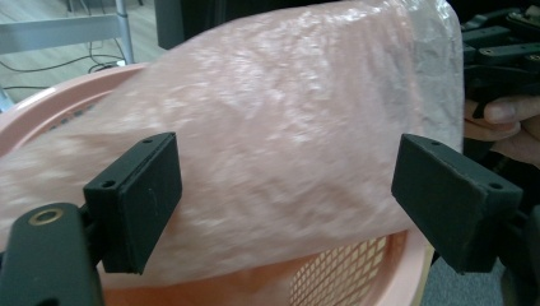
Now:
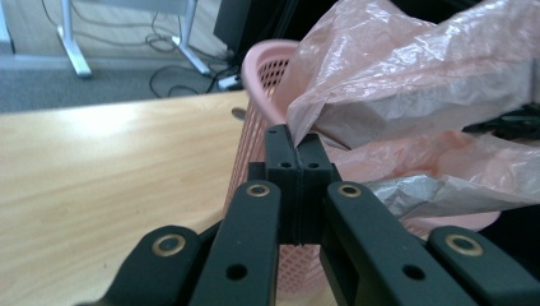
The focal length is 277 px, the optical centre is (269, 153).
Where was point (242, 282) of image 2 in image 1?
on the gripper
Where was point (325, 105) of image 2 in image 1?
out of view
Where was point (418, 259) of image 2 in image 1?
on the gripper
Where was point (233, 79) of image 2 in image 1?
hidden
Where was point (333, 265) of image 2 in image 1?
on the gripper
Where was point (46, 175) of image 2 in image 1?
out of view
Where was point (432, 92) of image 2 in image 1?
out of view
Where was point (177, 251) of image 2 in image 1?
on the gripper
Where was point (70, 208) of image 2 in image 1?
out of view
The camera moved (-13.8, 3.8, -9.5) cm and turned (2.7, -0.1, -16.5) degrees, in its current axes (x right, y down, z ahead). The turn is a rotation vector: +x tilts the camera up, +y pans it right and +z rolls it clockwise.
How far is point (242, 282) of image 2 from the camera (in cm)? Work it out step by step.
In image 1: it moves with the camera, so can't triangulate
Depth by eye ≈ 4.8 cm
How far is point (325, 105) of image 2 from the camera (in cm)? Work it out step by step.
In image 1: out of view, so can't triangulate
Depth by eye ≈ 11.2 cm
